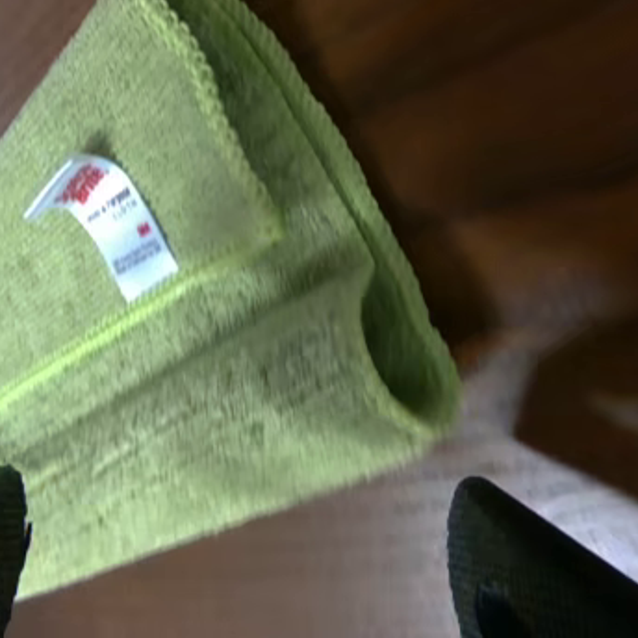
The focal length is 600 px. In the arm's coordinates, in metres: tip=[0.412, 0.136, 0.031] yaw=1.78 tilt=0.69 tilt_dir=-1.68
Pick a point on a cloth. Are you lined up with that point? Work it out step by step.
Cloth: pixel (186, 407)
Where the gripper would land if it went straight down: (306, 470)
Error right in the picture: about -0.030 m
Error up in the picture: about 0.005 m
Picture right, in the arm's axes = (cos(yaw), sin(yaw)) = (cos(1.78), sin(1.78)) = (-0.208, 0.978)
Picture up, in the arm's axes = (-sin(yaw), cos(yaw)) = (-0.978, -0.208)
Move = error right * picture right + error up * picture up = -0.030 * (-0.208, 0.978) + 0.005 * (-0.978, -0.208) = (0.001, -0.030) m
Goal = tip + move = (0.412, 0.136) + (0.001, -0.030) = (0.413, 0.106) m
Distance to move = sqrt(0.001^2 + (-0.030)^2) = 0.030 m
Lined up (within 0.02 m)? 0.030 >= 0.02, so no
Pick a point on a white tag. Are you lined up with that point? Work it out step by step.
White tag: pixel (89, 190)
Where the gripper would land if it went straight down: (306, 470)
Error right in the picture: about -0.064 m
Error up in the picture: about 0.049 m
Picture right, in the arm's axes = (cos(yaw), sin(yaw)) = (cos(1.78), sin(1.78)) = (-0.208, 0.978)
Picture up, in the arm's axes = (-sin(yaw), cos(yaw)) = (-0.978, -0.208)
Move = error right * picture right + error up * picture up = -0.064 * (-0.208, 0.978) + 0.049 * (-0.978, -0.208) = (-0.035, -0.073) m
Goal = tip + move = (0.412, 0.136) + (-0.035, -0.073) = (0.377, 0.063) m
Distance to move = sqrt((-0.035)^2 + (-0.073)^2) = 0.081 m
Lined up (within 0.02 m)? 0.081 >= 0.02, so no
